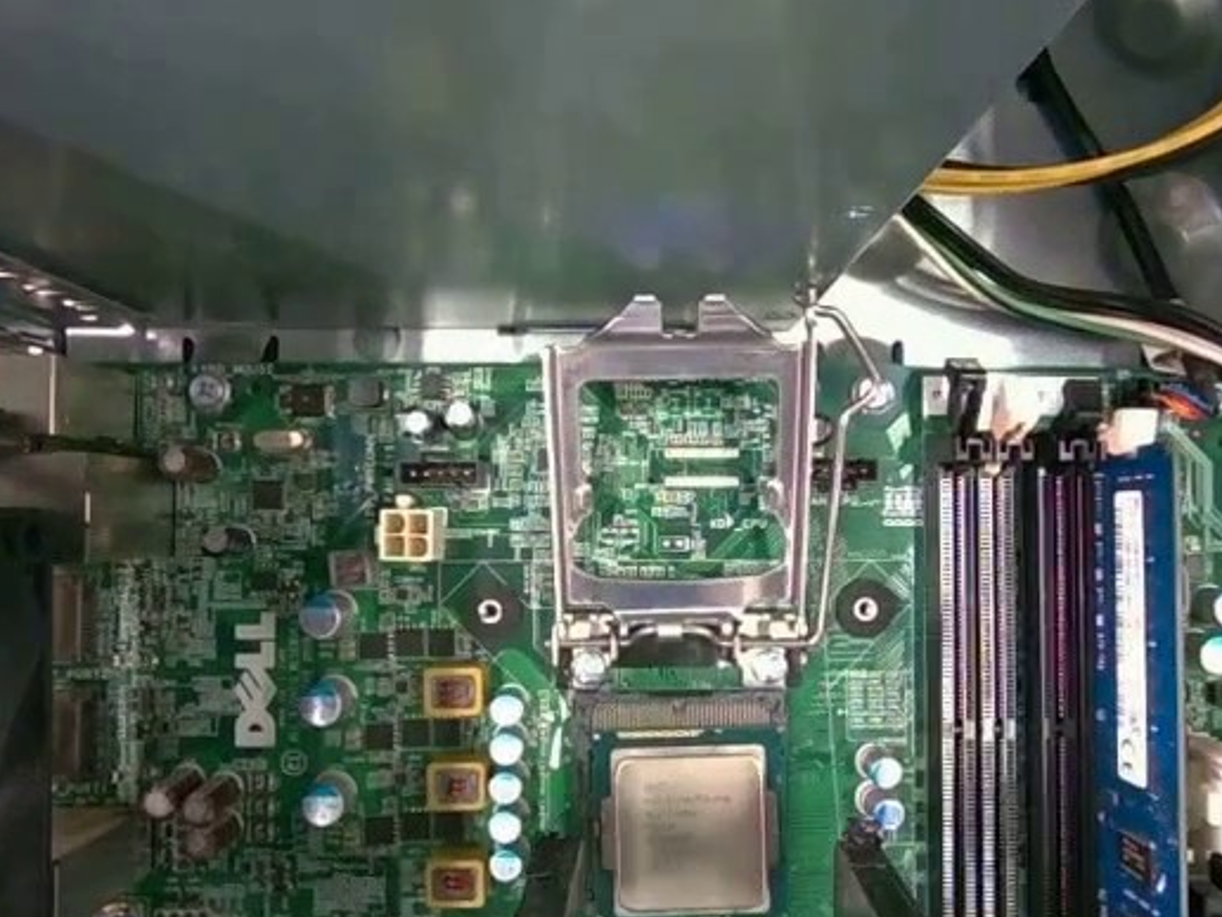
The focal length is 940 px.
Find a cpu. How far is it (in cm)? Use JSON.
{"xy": [687, 828], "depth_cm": 18.2}
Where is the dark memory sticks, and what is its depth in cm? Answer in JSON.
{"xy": [1012, 681], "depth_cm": 18.7}
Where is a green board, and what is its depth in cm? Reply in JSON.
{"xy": [259, 636], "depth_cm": 18.7}
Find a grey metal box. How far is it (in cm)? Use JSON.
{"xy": [496, 114], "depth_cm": 9.5}
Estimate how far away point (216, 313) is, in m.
0.180
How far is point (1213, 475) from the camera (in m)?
0.196
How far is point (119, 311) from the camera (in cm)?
17.8
